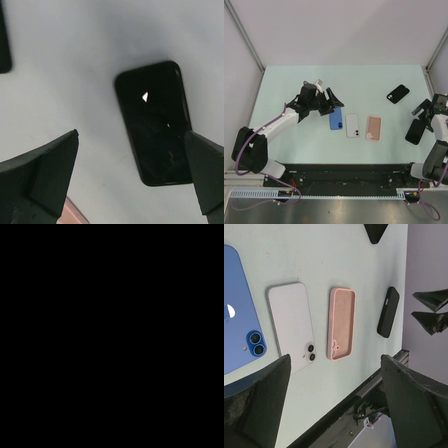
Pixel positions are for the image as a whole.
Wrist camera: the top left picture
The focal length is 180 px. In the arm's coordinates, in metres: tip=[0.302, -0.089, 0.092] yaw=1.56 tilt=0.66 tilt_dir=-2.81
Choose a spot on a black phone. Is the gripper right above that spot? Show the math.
Black phone: at (154, 121)
Spot straight below the gripper: (146, 112)
Offset right in the image ≈ 0.009 m
Offset up in the image ≈ -0.010 m
Image right, in the arm's axes = (cos(yaw), sin(yaw)) = (cos(1.56), sin(1.56)) = (0.011, 1.000)
Image up, in the arm's axes = (-sin(yaw), cos(yaw)) = (-1.000, 0.011)
Move = offset right · image right + offset up · image up = 0.009 · (0.011, 1.000) + (-0.010) · (-1.000, 0.011) = (0.010, 0.009) m
Target = tip + move = (0.302, -0.089) + (0.010, 0.009) = (0.312, -0.080) m
Distance to move = √(0.010² + 0.009²) = 0.013 m
Lined up (within 0.02 m)? 0.013 < 0.02, so yes
